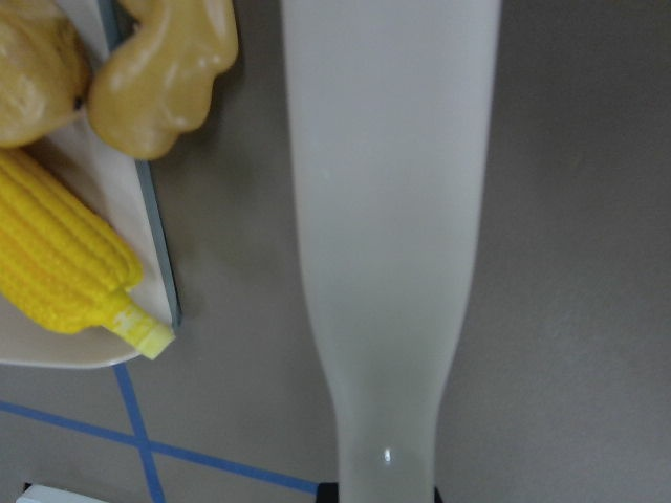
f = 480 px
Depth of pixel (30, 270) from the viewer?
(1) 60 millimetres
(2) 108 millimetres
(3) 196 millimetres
3
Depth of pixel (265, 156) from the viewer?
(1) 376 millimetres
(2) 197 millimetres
2
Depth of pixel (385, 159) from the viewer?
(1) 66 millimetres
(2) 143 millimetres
2
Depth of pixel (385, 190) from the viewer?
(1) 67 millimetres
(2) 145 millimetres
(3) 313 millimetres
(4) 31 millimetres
2
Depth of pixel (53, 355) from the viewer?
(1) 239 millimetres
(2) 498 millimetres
1
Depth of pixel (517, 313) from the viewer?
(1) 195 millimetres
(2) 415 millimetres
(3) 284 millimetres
1
